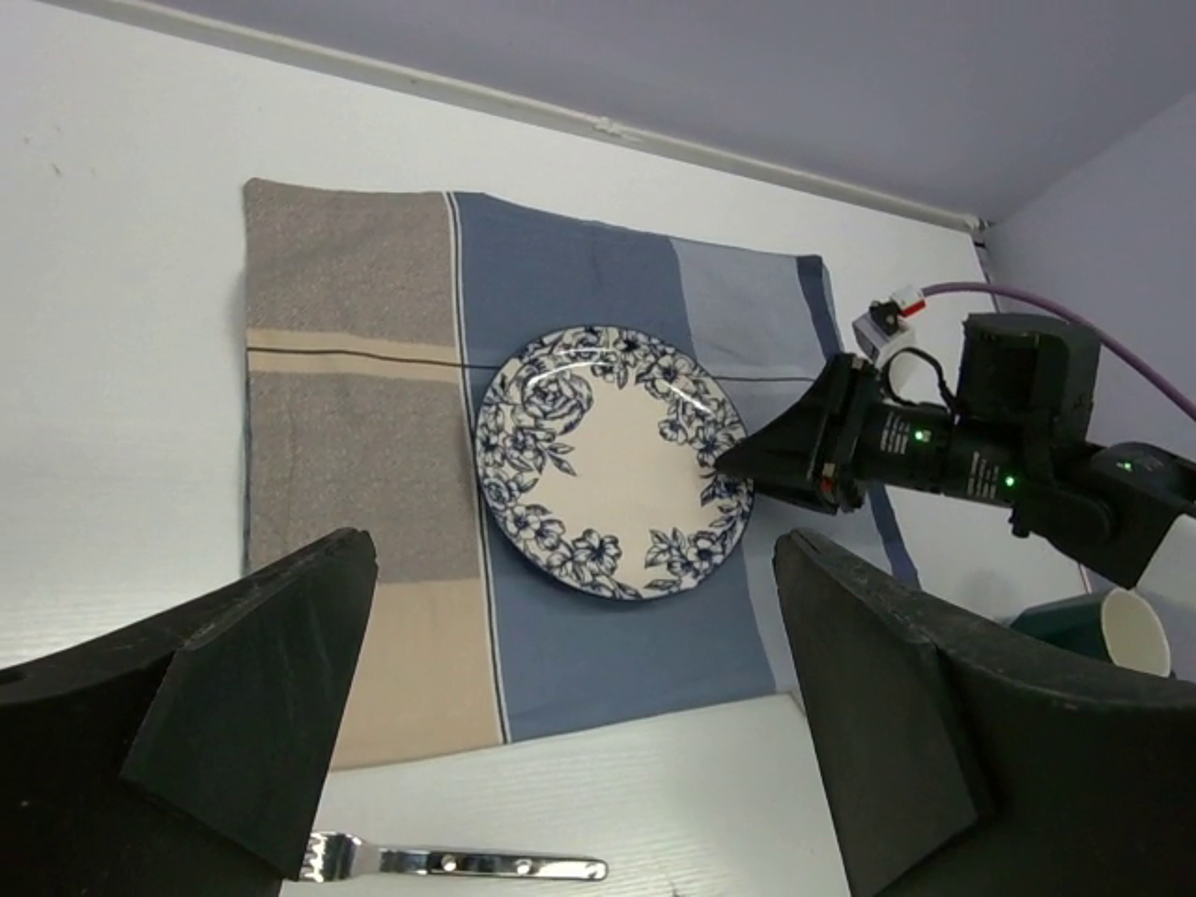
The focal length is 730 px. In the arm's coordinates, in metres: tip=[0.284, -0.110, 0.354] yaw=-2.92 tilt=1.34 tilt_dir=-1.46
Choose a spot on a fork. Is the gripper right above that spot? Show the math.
Fork: at (339, 854)
Where the gripper would land: (358, 700)
Offset right in the image ~ 0.000 m
Offset up in the image ~ -0.081 m
Image right, in the arm's axes = (cos(yaw), sin(yaw)) = (cos(-2.92), sin(-2.92)) = (-0.976, -0.220)
Image up, in the arm's axes = (-sin(yaw), cos(yaw)) = (0.220, -0.976)
Move = offset right * image right + offset up * image up = 0.000 * (-0.976, -0.220) + (-0.081) * (0.220, -0.976) = (-0.018, 0.079) m
New position = tip + move = (0.284, -0.110) + (-0.018, 0.079) = (0.266, -0.031) m
Distance to move = sqrt((-0.018)**2 + 0.079**2) = 0.081 m
Lined up (within 0.02 m)? 0.081 >= 0.02, so no
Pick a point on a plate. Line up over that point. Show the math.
Plate: at (604, 425)
Where the gripper would land: (358, 700)
Offset right in the image ~ 0.155 m
Offset up in the image ~ 0.207 m
Image right, in the arm's axes = (cos(yaw), sin(yaw)) = (cos(-2.92), sin(-2.92)) = (-0.976, -0.220)
Image up, in the arm's axes = (-sin(yaw), cos(yaw)) = (0.220, -0.976)
Move = offset right * image right + offset up * image up = 0.155 * (-0.976, -0.220) + 0.207 * (0.220, -0.976) = (-0.106, -0.236) m
New position = tip + move = (0.284, -0.110) + (-0.106, -0.236) = (0.178, -0.346) m
Distance to move = sqrt((-0.106)**2 + (-0.236)**2) = 0.259 m
Lined up to begin with (within 0.02 m)? 0.259 >= 0.02, so no
